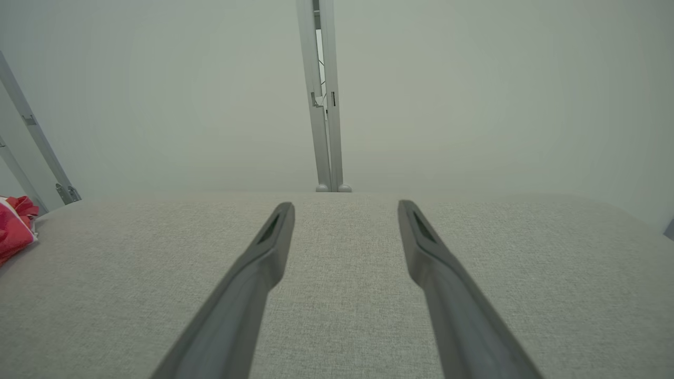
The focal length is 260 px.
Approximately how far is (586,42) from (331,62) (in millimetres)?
547

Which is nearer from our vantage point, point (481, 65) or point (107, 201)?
point (107, 201)

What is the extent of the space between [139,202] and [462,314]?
0.580 meters

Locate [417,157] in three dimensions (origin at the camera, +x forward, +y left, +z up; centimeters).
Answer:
(69.1, -21.3, 8.3)

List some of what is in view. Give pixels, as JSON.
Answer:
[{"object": "garment", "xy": [15, 227]}]

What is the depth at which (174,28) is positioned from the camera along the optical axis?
63.4 cm

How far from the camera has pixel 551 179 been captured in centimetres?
66.2

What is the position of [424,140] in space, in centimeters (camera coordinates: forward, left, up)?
(66.9, -22.4, 12.3)

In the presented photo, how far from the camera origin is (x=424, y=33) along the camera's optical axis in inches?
22.19

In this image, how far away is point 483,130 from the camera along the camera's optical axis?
63.6cm

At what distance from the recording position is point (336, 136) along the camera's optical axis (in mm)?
702

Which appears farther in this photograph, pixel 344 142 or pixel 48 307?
pixel 344 142

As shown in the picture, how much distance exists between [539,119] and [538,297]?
53.8 centimetres

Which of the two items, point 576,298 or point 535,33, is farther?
point 535,33

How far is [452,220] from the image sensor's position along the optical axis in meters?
0.358

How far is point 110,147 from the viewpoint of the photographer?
83.1 centimetres

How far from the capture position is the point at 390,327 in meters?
0.221

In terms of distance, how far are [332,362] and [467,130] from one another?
0.615m
